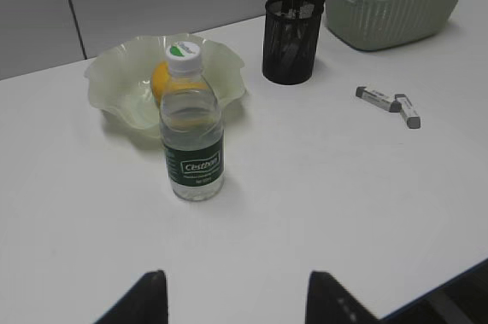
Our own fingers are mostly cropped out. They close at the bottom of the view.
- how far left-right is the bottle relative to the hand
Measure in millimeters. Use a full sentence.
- The side offset from the fingertips to the bottle works out to 38 mm to the left.
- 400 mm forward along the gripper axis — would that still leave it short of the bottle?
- no
